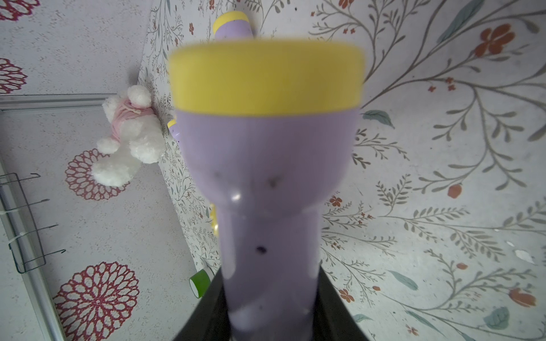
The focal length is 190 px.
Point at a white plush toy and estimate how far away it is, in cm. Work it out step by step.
Location: (135, 143)
Opposite edges: (123, 184), (140, 85)
Span in pixels = sqrt((140 - 123)**2 + (184 - 85)**2) = 100 px
Physical span ~ 25.3 cm
Depth = focal length * physical span / span in pixels = 190 * 25.3 / 100 = 48.1 cm
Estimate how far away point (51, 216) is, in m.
0.56
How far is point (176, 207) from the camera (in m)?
0.69
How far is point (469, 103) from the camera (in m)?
0.13
